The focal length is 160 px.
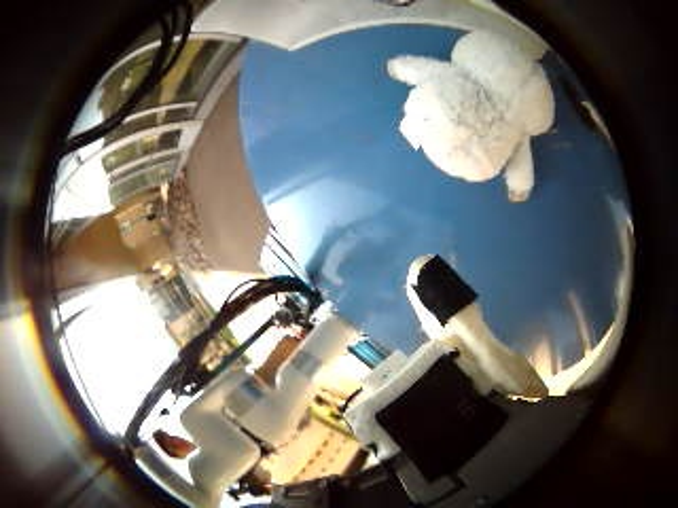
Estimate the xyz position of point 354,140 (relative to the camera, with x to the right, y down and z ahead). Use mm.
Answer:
(19, -121, 155)

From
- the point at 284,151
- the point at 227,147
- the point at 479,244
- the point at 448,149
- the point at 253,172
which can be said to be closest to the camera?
the point at 448,149

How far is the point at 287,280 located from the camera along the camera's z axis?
0.409 metres

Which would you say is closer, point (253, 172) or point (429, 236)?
point (429, 236)

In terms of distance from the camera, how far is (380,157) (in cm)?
15.2

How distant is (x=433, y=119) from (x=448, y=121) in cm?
1.0

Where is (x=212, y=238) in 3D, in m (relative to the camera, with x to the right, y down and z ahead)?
(-2.502, -0.249, 2.724)

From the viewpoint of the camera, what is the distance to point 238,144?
1.283 m

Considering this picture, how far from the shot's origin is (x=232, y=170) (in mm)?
1504

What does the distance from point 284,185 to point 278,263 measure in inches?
9.64

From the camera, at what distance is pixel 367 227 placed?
0.651 feet

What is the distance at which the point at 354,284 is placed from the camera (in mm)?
257

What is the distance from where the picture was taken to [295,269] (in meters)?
0.397

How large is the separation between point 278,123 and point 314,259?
0.227 m

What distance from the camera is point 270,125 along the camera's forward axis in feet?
0.651

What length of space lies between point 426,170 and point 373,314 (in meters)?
0.232

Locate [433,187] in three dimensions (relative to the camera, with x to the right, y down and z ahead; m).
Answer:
(0.095, -0.063, 0.138)

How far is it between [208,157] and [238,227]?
1.190m

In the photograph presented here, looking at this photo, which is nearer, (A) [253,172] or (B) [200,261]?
(A) [253,172]

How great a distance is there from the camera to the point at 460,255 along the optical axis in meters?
0.150

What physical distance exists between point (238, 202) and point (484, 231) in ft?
6.915

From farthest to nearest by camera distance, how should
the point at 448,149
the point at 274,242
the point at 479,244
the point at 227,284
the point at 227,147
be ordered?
the point at 227,284 > the point at 227,147 > the point at 274,242 > the point at 479,244 > the point at 448,149

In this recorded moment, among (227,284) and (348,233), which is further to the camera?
(227,284)
